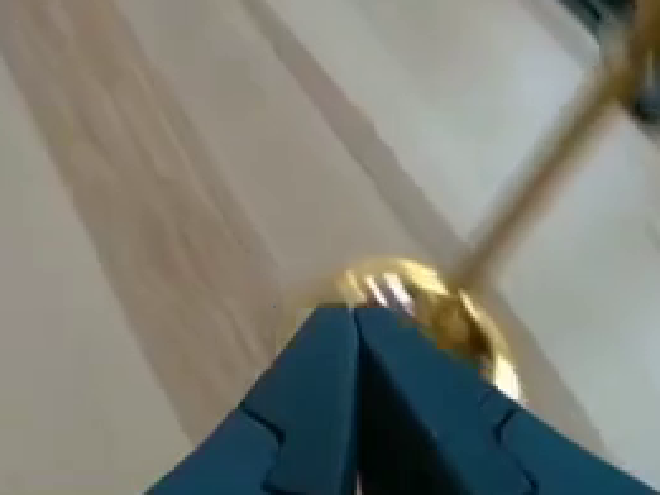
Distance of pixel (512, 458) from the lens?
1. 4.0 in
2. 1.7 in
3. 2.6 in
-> 3
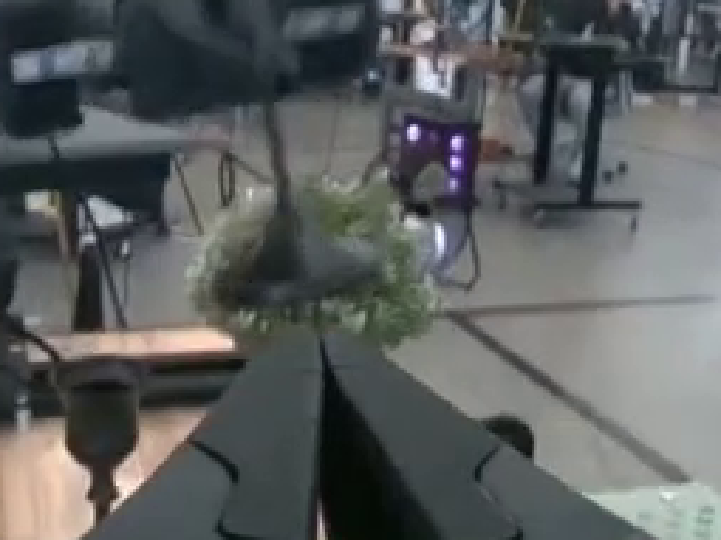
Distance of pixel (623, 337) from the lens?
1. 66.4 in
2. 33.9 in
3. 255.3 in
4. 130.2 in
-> 4
